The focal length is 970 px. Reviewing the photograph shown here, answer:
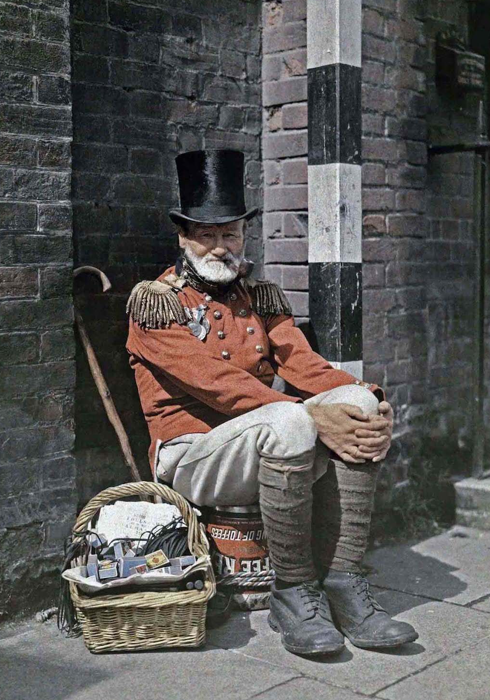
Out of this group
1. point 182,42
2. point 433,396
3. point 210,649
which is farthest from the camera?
point 433,396

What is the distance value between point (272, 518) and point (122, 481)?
95cm

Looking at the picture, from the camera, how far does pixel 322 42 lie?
4.71 meters

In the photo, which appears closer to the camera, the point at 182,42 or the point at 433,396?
the point at 182,42

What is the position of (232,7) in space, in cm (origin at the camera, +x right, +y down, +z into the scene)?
(-6, -169, 480)

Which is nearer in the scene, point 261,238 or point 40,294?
point 40,294

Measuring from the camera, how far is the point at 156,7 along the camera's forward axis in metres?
4.46

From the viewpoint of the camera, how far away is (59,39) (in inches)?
155

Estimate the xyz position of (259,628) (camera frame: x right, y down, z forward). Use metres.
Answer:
(0.06, 1.13, 3.94)

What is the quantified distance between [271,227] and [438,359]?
1313 mm

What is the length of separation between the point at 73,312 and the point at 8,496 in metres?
0.80

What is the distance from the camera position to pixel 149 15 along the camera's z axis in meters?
4.44

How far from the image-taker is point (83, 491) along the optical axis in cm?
433

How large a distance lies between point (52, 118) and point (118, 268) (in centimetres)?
76

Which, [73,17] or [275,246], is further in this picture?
[275,246]

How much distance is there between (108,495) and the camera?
384 centimetres

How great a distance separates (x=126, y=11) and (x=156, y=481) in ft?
6.84

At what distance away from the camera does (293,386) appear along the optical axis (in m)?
4.33

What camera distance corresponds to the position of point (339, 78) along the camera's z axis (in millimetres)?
4683

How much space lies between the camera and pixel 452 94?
550cm

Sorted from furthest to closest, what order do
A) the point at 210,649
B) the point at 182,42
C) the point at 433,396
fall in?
the point at 433,396, the point at 182,42, the point at 210,649

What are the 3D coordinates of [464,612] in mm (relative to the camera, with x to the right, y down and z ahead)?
(926, 1110, 4096)

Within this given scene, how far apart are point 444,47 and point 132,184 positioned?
2078 millimetres
